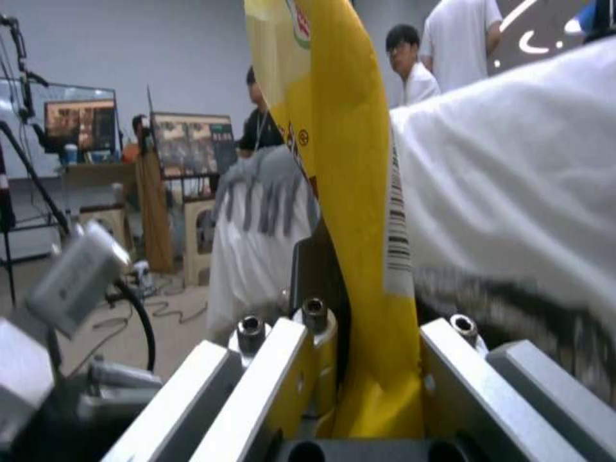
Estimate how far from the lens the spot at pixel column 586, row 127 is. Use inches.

11.5 in

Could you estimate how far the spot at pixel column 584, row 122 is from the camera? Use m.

0.293 m

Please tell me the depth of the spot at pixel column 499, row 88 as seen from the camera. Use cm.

35.9 cm

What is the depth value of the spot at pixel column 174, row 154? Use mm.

1952 mm

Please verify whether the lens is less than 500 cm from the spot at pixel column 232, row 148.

Yes

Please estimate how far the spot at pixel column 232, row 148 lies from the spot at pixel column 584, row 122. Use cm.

212.8 cm

